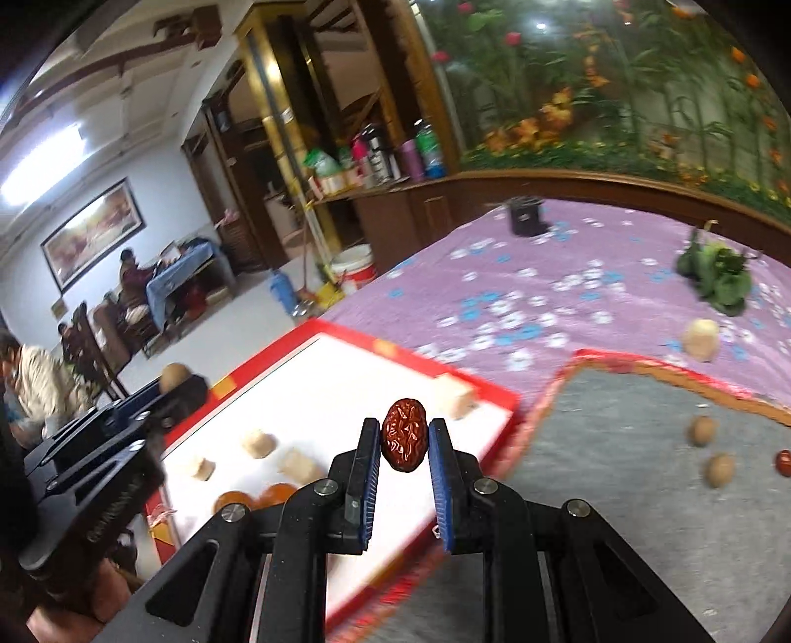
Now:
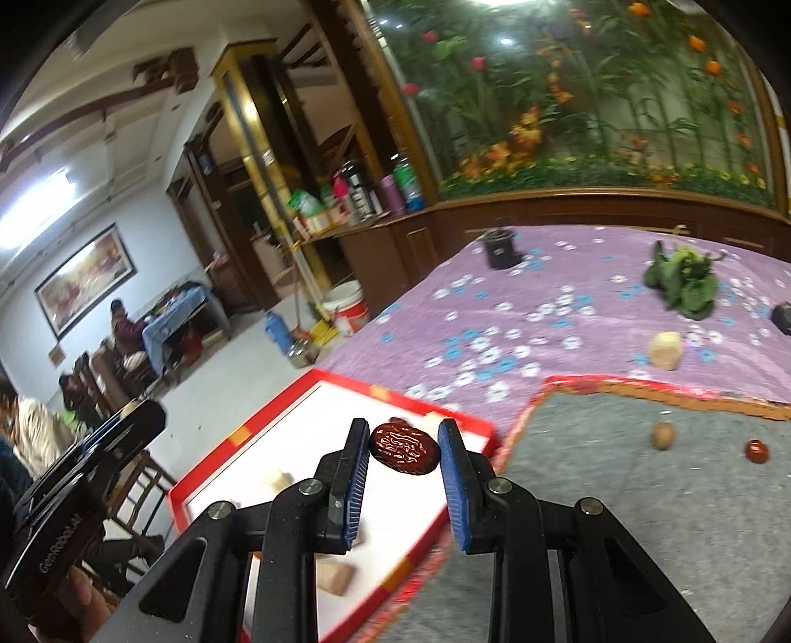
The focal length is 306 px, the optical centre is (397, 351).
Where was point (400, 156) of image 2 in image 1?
[424, 122]
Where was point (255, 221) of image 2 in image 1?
[269, 181]
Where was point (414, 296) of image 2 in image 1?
[429, 254]
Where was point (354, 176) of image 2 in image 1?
[374, 139]
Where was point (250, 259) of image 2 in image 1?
[261, 218]
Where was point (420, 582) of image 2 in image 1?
[414, 581]
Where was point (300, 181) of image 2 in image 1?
[318, 141]
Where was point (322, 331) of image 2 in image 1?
[328, 294]
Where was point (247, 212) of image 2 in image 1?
[263, 172]
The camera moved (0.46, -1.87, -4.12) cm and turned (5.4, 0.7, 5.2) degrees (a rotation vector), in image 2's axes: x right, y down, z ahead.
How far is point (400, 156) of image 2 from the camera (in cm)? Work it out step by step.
In image 1: (424, 122)
Lens distortion: too large to triangulate
Depth by eye: about 132.8 cm
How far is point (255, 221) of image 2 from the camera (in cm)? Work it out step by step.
In image 1: (269, 181)
Lens distortion: too large to triangulate
Depth by eye: about 435.3 cm
